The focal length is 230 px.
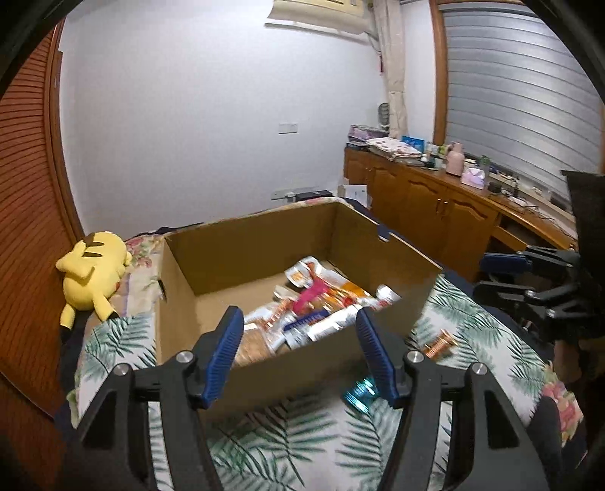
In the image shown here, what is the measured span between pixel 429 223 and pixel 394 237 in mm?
1361

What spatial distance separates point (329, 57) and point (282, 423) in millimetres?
2368

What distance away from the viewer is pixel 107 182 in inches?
52.63

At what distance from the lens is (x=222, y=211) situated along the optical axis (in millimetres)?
1958

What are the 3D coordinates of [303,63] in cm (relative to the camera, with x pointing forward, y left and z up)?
(150.6, -2.5, 160.2)

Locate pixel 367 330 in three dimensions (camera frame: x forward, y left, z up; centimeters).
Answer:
(10.0, -3.1, -3.7)

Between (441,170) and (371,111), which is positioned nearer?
(441,170)

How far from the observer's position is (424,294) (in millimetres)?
240

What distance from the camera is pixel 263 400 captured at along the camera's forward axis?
203 mm

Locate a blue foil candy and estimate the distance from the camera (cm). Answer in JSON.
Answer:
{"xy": [359, 393], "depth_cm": 22.0}

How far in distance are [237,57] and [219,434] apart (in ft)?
6.808

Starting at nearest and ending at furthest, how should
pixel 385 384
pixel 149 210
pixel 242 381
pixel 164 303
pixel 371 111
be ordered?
1. pixel 385 384
2. pixel 242 381
3. pixel 164 303
4. pixel 149 210
5. pixel 371 111

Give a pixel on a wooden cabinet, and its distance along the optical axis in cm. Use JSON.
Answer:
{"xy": [435, 212], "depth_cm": 134.3}

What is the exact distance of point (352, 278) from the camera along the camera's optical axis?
406 millimetres

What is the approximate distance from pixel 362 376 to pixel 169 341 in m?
0.226

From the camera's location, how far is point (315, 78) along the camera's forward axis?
162.7 centimetres

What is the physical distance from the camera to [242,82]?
4.697 ft

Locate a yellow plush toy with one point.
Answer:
(91, 272)

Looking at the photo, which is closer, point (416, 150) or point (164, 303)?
point (164, 303)

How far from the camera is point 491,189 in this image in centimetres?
110.6

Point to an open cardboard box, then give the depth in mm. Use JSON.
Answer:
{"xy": [246, 249], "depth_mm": 373}
